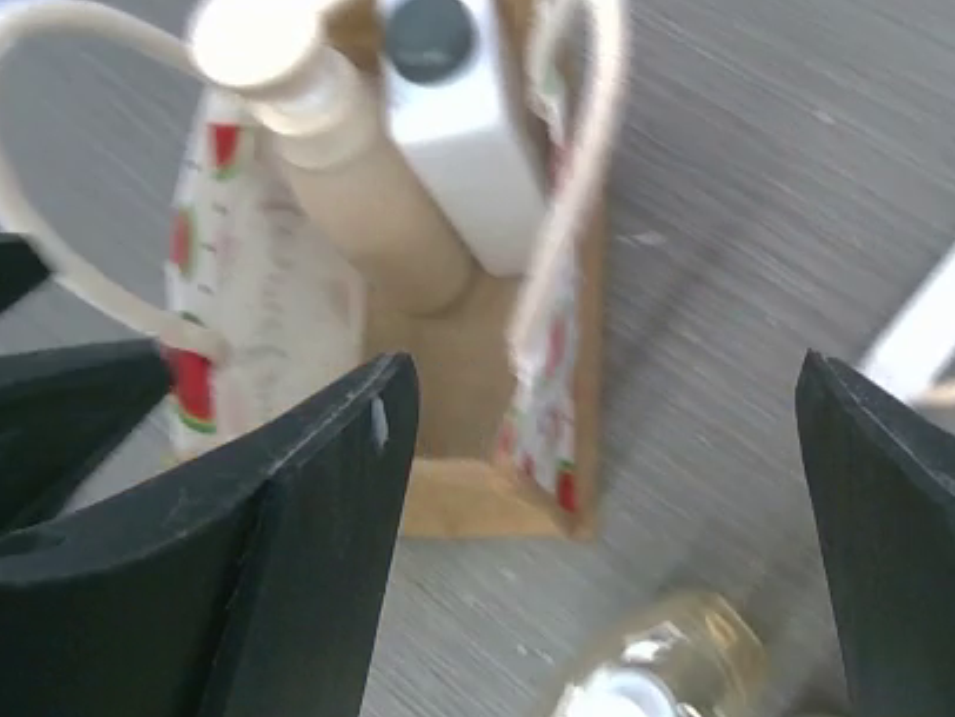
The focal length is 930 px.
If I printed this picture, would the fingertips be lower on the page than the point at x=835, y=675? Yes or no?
no
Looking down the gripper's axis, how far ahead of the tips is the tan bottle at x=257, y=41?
19 centimeters
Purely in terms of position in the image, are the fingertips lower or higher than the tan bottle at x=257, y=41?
lower
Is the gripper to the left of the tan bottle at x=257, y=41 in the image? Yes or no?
no
